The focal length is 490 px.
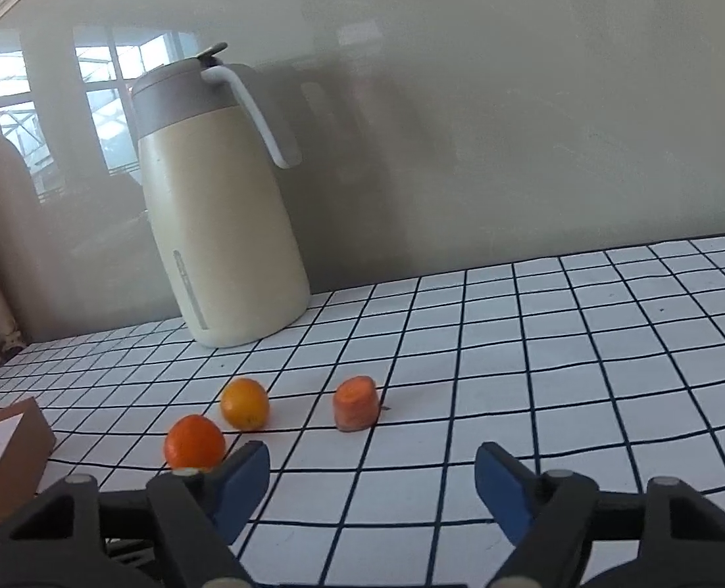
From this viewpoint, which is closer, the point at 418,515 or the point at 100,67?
the point at 418,515

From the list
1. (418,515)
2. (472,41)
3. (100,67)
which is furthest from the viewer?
(100,67)

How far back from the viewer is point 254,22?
471 millimetres

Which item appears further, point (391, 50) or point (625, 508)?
point (391, 50)

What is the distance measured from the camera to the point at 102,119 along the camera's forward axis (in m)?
0.555

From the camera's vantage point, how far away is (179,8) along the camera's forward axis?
1.571ft

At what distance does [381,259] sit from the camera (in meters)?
0.540

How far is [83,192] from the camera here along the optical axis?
602 mm

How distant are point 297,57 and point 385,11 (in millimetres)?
105

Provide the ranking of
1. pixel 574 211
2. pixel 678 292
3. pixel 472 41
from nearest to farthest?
pixel 678 292 < pixel 472 41 < pixel 574 211

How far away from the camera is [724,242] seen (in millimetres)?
385

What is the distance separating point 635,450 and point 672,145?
363 mm

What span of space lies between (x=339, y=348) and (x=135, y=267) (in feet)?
1.247

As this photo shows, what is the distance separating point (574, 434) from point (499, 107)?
0.342 m

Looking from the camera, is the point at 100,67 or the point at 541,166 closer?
the point at 541,166

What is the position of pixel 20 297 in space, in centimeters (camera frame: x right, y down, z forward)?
(-60.6, -0.8, 71.6)

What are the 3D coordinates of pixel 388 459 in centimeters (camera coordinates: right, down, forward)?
(1.4, 8.9, 25.4)

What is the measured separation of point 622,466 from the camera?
0.198 m

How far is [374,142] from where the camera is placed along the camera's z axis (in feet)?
1.623

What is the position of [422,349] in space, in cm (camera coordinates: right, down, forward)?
(4.4, 4.1, 35.9)

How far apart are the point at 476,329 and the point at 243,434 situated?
187mm

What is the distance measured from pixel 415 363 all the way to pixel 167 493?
0.274 meters

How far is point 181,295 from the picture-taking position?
1.466 feet
